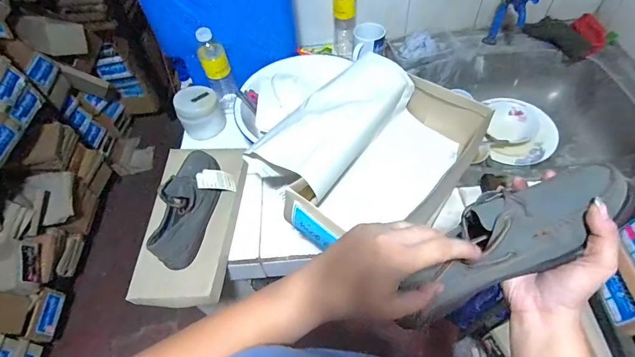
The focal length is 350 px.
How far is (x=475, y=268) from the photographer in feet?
1.06

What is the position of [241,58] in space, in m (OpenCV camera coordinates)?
(-0.177, -0.279, 0.819)

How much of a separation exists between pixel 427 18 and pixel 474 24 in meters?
0.14

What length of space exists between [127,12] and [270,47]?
1.31 m

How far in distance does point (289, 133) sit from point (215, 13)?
0.36 meters

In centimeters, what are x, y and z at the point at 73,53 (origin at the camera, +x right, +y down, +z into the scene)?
(-106.6, -54.9, 154.6)

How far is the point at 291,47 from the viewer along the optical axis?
0.87 m

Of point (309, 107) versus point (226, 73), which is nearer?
point (309, 107)

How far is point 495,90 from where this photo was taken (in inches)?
42.84

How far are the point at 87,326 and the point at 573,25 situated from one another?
2092mm

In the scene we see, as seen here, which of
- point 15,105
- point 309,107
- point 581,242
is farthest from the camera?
point 15,105

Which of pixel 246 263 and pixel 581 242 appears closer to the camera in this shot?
pixel 581 242

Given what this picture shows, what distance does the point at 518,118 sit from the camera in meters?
1.01

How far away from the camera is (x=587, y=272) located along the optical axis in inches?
11.67

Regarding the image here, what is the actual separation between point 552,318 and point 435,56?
84.5 cm

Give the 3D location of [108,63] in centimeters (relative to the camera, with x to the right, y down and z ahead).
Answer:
(-101.6, -55.7, 171.5)

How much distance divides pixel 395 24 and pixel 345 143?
63.7 centimetres

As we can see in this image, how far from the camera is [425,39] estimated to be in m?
0.99

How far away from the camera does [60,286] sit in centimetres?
141.9

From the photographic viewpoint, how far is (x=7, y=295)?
1.11 m

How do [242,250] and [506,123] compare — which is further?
[506,123]

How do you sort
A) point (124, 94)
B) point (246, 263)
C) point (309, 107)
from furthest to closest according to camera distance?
point (124, 94) > point (246, 263) > point (309, 107)

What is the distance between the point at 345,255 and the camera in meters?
0.30
